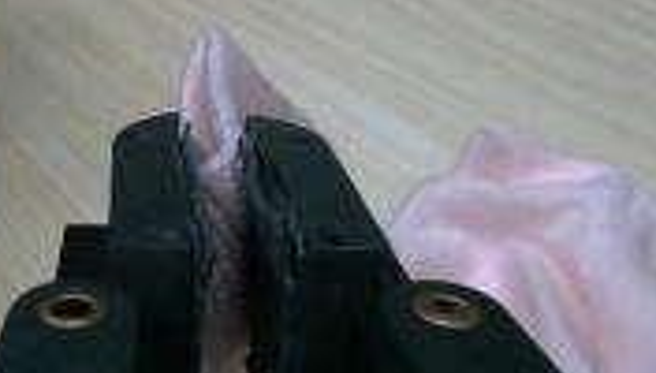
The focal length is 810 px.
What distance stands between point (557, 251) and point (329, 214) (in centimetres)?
16.3

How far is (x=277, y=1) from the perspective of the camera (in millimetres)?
328

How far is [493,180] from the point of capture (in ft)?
0.814

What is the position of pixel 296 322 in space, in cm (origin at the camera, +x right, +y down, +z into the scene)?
(-0.3, 1.3, 8.0)

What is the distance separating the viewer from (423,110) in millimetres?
291

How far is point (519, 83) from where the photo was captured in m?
0.294

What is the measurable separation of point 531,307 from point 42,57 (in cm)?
21.1

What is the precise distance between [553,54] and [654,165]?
0.171ft

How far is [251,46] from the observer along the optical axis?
315 mm

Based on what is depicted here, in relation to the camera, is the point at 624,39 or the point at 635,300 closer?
the point at 635,300

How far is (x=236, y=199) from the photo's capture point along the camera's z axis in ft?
0.315

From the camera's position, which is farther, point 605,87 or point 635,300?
point 605,87

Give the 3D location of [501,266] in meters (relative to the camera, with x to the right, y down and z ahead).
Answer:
(0.045, 0.022, 0.241)

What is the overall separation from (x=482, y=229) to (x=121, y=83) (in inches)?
5.85

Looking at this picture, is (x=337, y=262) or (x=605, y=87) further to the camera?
(x=605, y=87)

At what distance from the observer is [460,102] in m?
0.292

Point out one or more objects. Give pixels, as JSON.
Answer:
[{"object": "pink cloth", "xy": [218, 87]}]

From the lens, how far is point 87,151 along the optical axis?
292mm
